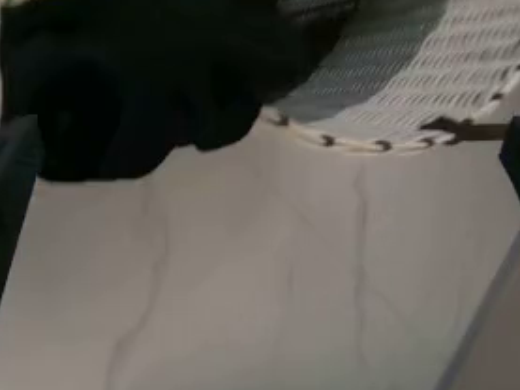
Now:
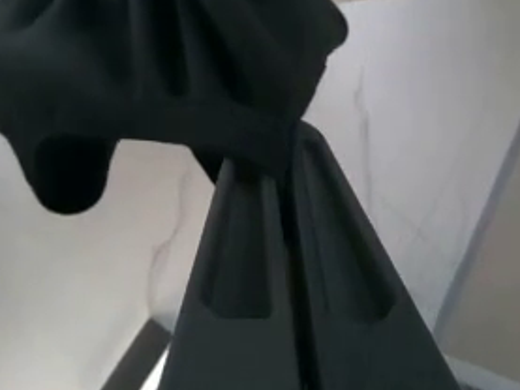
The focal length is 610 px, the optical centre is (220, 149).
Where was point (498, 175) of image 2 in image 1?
[500, 266]
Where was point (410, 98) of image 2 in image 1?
[414, 183]
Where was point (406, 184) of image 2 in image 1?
[401, 274]
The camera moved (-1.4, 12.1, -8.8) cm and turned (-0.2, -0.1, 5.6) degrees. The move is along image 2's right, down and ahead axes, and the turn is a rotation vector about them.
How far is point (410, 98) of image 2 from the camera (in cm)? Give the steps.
Match in image 1: (414, 183)
Lens distortion: small
Without the rotation = (414, 183) rotated by (0.2, 0.1, -5.6) degrees = (417, 162)
Shift in y = 162 − 98 = 64 px
Pixels from centre = 162 − 149 = 13 px
Depth = (focal length × move down − pixels from centre × move ahead) ÷ shift = (610 × 12.1 − 13 × (-8.8)) ÷ 64 = (7381 − (-114.4)) ÷ 64 = 7495.4 ÷ 64 = 117.1 cm
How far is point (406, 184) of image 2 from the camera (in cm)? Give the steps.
Match in image 1: (401, 274)
Lens distortion: small
Without the rotation = (401, 274) rotated by (0.2, 0.1, -5.6) degrees = (413, 254)
Shift in y = 254 − 184 = 70 px
Pixels from centre = 254 − 149 = 105 px
Depth = (focal length × move down − pixels from centre × move ahead) ÷ shift = (610 × 12.1 − 105 × (-8.8)) ÷ 70 = (7381 − (-924)) ÷ 70 = 8305 ÷ 70 = 118.6 cm
